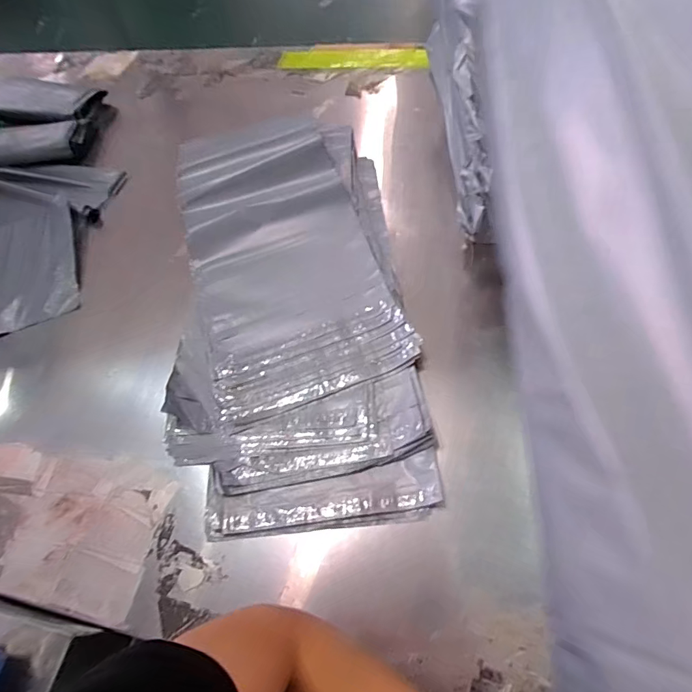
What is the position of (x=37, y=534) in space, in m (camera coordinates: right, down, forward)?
(-0.423, 0.258, 0.620)

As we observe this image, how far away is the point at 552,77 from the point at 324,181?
0.748m

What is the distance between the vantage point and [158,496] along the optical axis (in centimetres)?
64.5

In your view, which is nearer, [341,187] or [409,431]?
[409,431]

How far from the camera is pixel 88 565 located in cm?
60.5

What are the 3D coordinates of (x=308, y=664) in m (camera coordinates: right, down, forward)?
(-0.029, 0.247, 0.350)

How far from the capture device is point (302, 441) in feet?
2.165

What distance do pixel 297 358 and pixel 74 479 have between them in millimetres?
357

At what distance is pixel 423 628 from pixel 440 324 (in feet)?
1.360

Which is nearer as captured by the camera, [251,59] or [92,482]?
[92,482]

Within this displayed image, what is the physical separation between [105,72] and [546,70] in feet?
4.780

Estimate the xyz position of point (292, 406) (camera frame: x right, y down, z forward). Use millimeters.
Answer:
(-81, 92, 688)

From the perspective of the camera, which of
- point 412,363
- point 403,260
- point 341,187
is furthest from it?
point 341,187

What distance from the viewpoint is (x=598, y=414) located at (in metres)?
0.213

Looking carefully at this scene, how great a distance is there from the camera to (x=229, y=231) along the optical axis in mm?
840

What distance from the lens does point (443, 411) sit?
0.675 m

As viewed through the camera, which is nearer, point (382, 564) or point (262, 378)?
point (382, 564)

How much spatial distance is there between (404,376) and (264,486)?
0.854 ft

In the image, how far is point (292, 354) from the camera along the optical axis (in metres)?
0.726

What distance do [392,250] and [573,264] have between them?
63.0 cm

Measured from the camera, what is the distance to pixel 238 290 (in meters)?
0.756

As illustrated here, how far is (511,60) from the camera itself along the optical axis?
244 mm

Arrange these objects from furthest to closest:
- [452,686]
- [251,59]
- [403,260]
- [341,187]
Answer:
[251,59] > [341,187] > [403,260] > [452,686]
